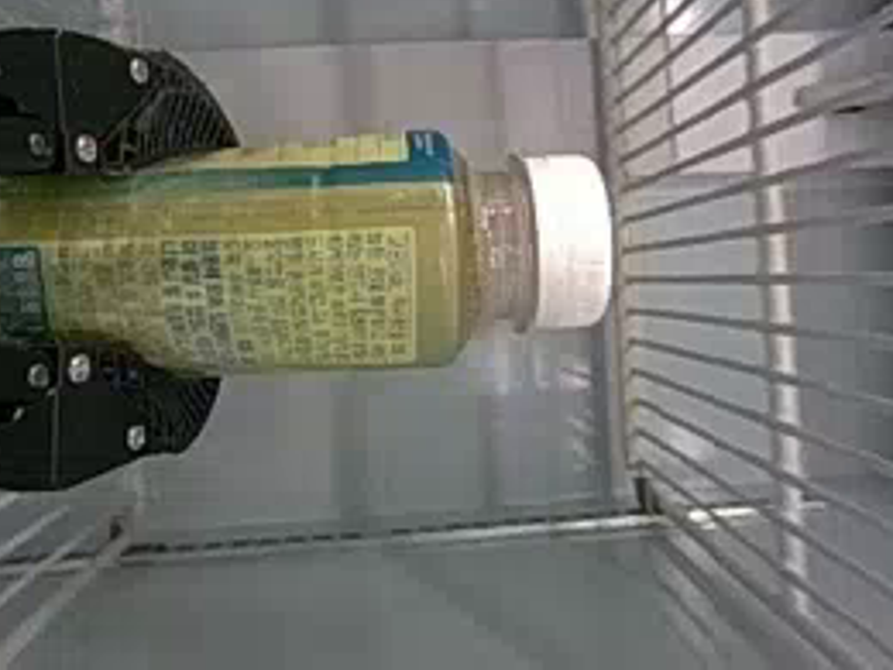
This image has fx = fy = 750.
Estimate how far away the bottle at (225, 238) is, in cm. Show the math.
Physical span: about 4.6 cm
Endpoints: (222, 152), (230, 368)
Span in pixels = sqrt((230 - 222)^2 + (368 - 152)^2) = 216 px
Distance = focal length * physical span / span in pixels = 750 * 4.6 / 216 = 16.0 cm
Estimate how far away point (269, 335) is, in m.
0.15
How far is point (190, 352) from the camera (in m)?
0.16
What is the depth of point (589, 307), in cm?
16.8
